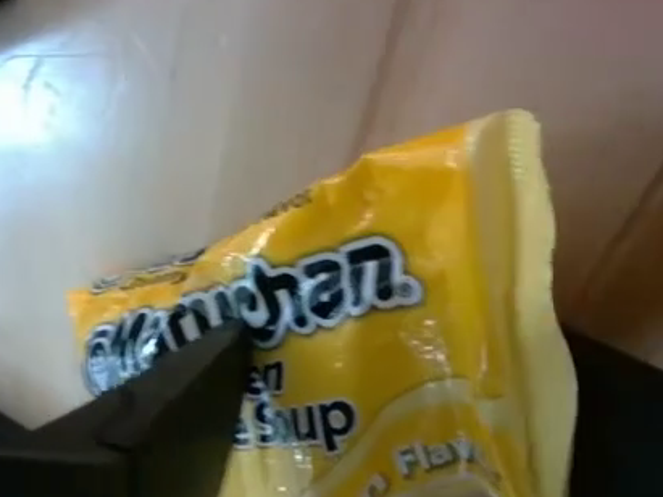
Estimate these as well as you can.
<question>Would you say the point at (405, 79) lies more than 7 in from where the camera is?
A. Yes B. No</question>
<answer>B</answer>
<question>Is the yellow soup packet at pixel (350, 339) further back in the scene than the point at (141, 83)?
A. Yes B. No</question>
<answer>B</answer>
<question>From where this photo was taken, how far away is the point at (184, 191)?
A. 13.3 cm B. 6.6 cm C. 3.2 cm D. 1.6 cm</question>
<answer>A</answer>
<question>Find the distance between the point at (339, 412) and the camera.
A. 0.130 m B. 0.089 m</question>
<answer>B</answer>
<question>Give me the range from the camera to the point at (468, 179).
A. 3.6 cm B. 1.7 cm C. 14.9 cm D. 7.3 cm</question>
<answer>D</answer>
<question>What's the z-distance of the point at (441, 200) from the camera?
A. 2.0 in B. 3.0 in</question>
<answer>B</answer>
